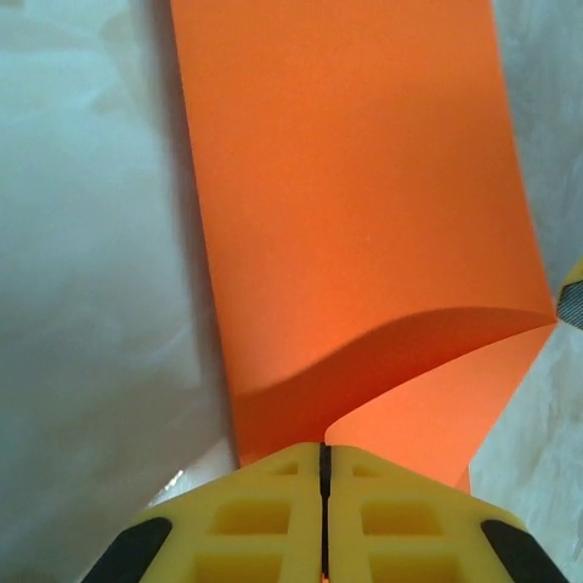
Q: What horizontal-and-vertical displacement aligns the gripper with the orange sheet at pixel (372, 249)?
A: right 1.2 centimetres, up 2.8 centimetres
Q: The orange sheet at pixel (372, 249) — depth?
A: 12.6 centimetres
